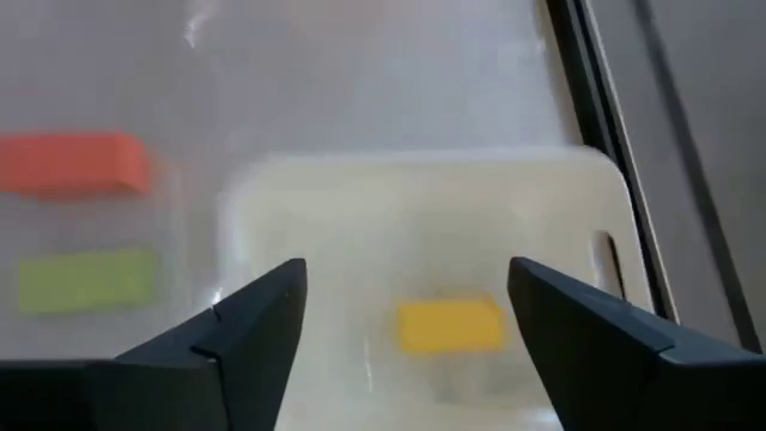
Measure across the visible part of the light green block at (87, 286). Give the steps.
Actual size ≈ 3.2 cm
Edges: (85, 253), (90, 309)
Apparent size = √((90 - 85)² + (309 - 253)²) = 56 px
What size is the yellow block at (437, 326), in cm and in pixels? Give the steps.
Actual size ≈ 6.7 cm
Edges: (397, 328), (504, 324)
Apparent size = √((504 - 397)² + (328 - 324)²) = 107 px
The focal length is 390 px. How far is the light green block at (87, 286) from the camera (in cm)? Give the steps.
Distance = focal length · actual size / apparent size = 390 · 3.2 / 56 = 22.3 cm
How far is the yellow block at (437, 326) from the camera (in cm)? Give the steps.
Distance = focal length · actual size / apparent size = 390 · 6.7 / 107 = 24.4 cm
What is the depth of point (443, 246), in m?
0.249
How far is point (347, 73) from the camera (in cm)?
27.3
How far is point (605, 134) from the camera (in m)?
0.284
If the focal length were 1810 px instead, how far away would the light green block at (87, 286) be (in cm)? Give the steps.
Distance = focal length · actual size / apparent size = 1810 · 3.2 / 56 = 103.4 cm
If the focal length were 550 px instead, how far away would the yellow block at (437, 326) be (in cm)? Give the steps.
Distance = focal length · actual size / apparent size = 550 · 6.7 / 107 = 34.4 cm
